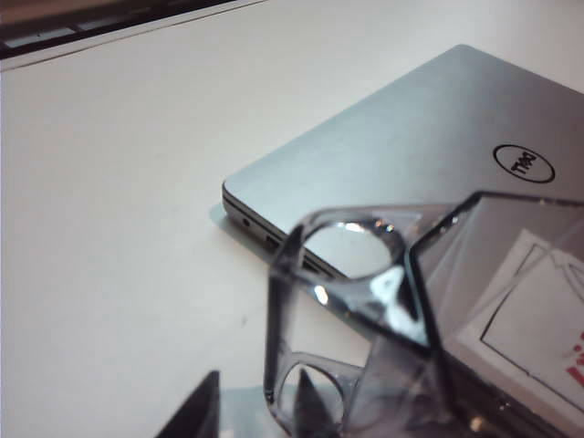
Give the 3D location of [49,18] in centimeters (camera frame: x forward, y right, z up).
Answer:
(36.5, -22.1, 17.8)

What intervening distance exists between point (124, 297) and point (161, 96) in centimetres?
17.2

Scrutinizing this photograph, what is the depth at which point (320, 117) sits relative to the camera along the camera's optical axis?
1.025 feet

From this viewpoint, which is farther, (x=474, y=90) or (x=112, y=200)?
(x=474, y=90)

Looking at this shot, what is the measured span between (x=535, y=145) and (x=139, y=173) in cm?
26.1

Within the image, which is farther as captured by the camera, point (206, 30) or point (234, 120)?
point (206, 30)

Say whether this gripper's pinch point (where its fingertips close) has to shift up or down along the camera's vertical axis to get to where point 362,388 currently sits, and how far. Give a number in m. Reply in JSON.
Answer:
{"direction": "down", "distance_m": 0.030}

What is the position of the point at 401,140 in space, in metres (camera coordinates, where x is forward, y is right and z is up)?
(0.267, 0.066, 0.051)

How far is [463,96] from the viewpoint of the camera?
12.84 inches

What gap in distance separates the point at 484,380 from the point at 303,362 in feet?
0.23

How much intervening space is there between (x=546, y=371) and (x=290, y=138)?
7.82 inches

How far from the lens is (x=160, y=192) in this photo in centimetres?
23.1

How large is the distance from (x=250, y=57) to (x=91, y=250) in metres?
0.24

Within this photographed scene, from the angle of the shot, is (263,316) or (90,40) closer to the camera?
(263,316)

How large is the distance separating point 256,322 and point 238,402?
0.115ft

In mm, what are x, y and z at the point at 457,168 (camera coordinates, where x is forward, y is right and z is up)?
(254, 96, 32)

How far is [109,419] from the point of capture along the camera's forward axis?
0.482 ft

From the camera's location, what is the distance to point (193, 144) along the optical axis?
0.27m

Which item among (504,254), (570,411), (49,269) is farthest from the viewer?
(504,254)

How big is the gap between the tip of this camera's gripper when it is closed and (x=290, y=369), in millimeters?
79

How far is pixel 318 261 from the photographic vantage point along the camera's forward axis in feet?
0.62

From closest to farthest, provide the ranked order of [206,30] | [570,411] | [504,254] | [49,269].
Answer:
[570,411] < [49,269] < [504,254] < [206,30]

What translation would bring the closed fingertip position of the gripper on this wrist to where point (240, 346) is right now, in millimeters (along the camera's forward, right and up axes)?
(79, -16, -15)

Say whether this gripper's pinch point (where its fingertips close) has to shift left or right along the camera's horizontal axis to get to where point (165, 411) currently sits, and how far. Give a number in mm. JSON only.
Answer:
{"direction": "left", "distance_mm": 40}

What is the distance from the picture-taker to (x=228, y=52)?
1.197 feet

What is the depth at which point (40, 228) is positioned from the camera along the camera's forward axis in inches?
7.91

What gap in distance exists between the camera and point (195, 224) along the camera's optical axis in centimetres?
21.8
